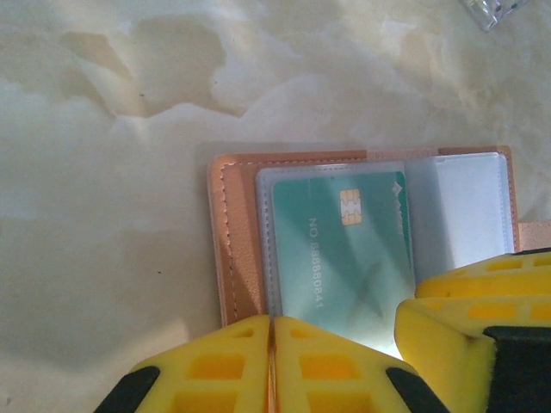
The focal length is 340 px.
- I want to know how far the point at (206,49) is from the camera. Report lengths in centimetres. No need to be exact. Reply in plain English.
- 9 centimeters from the camera.
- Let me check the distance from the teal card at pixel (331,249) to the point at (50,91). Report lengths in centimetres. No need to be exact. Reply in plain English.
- I get 8 centimeters.
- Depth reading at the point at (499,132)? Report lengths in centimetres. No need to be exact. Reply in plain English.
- About 17 centimeters from the camera.
